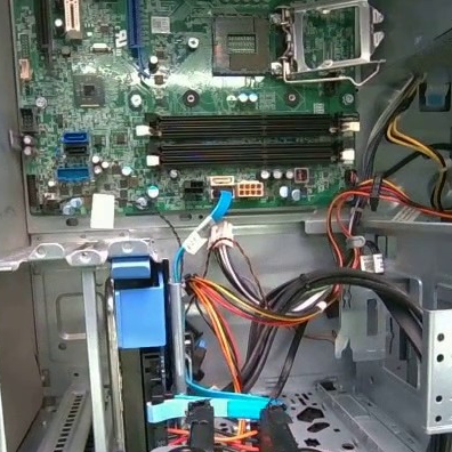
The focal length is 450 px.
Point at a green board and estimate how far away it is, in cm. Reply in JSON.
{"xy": [86, 85], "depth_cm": 31.9}
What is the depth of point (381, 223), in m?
0.30
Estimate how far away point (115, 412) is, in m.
0.21
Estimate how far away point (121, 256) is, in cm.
19.5
